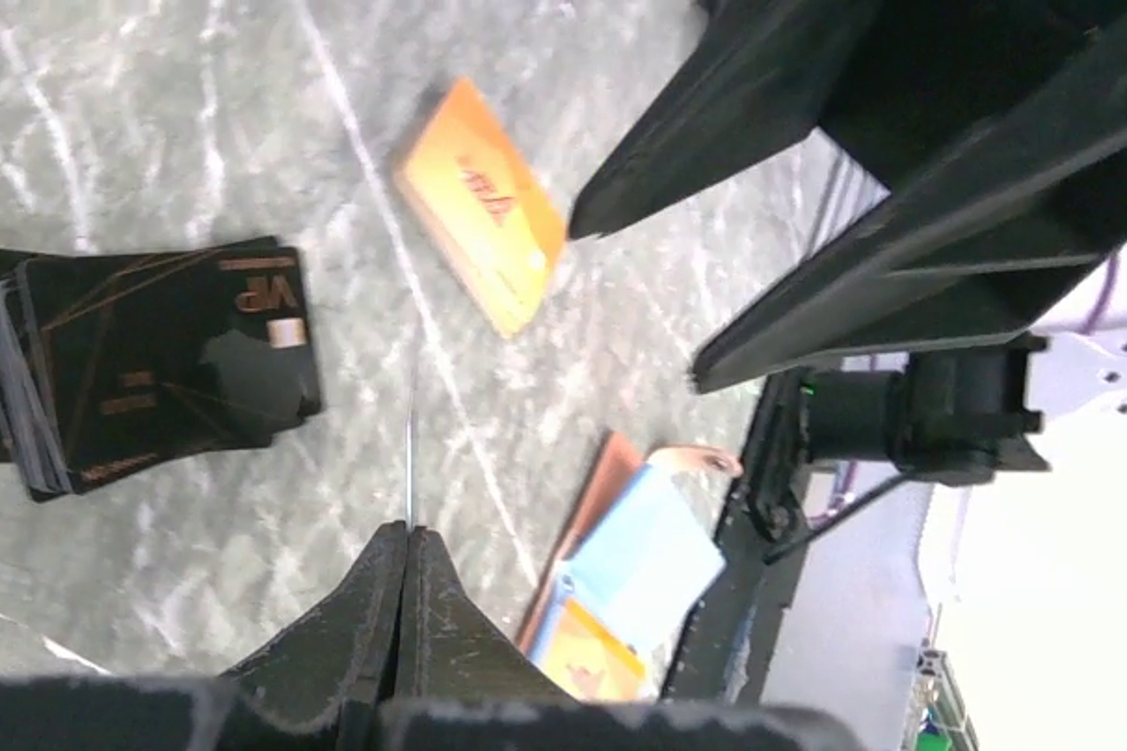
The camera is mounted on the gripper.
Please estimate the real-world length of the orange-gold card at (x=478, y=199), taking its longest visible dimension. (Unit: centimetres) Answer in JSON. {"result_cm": 8.7}
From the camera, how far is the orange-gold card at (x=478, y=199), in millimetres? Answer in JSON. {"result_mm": 314}
